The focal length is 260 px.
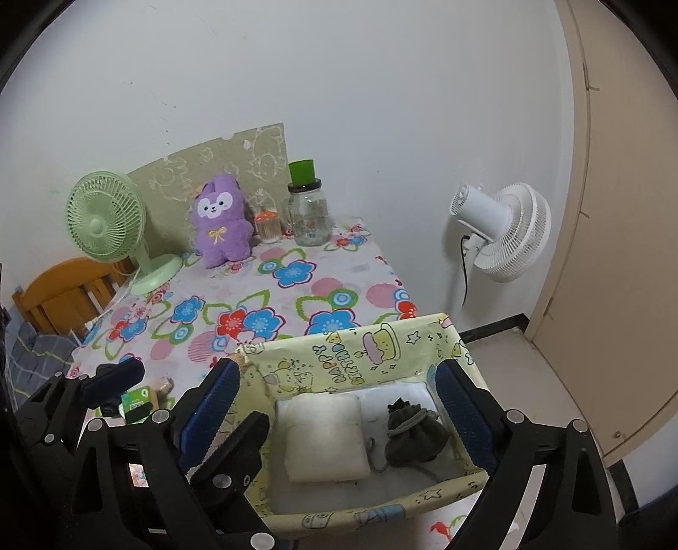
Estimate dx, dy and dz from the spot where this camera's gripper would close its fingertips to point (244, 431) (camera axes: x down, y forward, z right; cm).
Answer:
(2.4, -3.4, -4.1)

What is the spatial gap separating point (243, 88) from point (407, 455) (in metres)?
0.742

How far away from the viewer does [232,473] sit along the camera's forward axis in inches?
2.99

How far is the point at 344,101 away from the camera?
52.2 centimetres

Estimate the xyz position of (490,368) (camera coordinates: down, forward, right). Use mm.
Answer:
(373, 1048, 728)

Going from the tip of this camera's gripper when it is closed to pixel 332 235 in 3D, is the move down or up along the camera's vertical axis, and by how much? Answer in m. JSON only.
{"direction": "up", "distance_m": 0.166}

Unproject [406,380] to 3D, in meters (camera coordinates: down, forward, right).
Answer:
(0.099, 0.266, 0.075)

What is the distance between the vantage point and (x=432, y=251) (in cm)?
81.5

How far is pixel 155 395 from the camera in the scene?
0.261 m

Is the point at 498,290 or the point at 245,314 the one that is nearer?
the point at 245,314

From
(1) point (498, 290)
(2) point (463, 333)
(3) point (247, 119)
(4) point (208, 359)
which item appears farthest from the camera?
(2) point (463, 333)

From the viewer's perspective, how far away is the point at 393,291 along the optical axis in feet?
1.384

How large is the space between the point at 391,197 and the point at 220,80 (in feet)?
1.850

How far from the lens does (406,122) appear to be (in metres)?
0.569

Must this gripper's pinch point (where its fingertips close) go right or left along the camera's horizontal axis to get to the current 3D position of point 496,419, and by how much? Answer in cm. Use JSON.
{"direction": "right", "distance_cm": 5.1}

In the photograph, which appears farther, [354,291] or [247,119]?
[247,119]

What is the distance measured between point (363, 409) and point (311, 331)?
14.9 centimetres

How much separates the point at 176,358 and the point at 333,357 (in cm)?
27.7

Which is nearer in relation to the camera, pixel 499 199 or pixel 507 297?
pixel 499 199

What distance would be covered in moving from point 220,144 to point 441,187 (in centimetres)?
62.6

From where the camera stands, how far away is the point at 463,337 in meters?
1.151

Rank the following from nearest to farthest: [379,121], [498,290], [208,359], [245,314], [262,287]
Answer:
[208,359]
[245,314]
[262,287]
[379,121]
[498,290]

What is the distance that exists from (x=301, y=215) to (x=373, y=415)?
428mm

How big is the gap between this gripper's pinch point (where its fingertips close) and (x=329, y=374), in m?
0.123

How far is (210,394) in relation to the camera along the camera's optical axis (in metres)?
0.084

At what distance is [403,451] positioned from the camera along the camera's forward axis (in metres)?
0.183

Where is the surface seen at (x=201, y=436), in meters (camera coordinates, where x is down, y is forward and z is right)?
(0.051, 0.071, -0.047)
